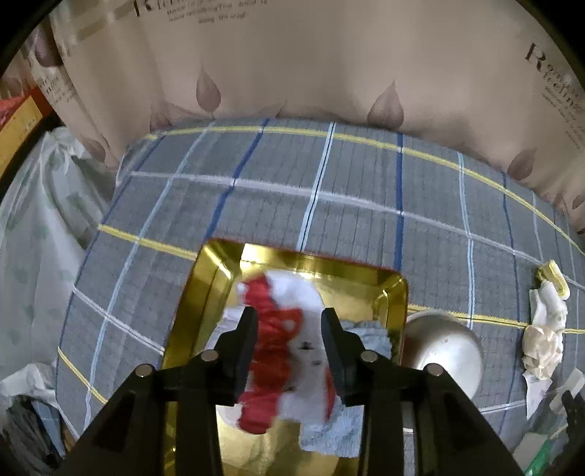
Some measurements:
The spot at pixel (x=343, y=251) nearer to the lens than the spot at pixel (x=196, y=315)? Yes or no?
No

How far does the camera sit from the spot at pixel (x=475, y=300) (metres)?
0.188

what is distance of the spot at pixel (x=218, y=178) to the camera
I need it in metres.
0.276

